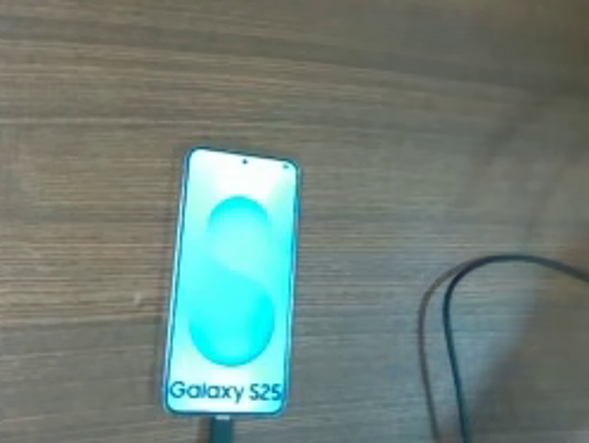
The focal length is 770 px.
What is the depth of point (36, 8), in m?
0.430
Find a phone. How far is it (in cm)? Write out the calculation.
Location: (240, 197)
Endpoints: (224, 414), (240, 154)
Size in the image = sqrt((240 - 224)^2 + (414 - 154)^2) = 260 px
True size: about 14.5 cm
Depth = focal length * true size / size in the image = 770 * 14.5 / 260 = 42.9 cm
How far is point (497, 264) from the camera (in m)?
0.523
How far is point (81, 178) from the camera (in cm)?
42.0
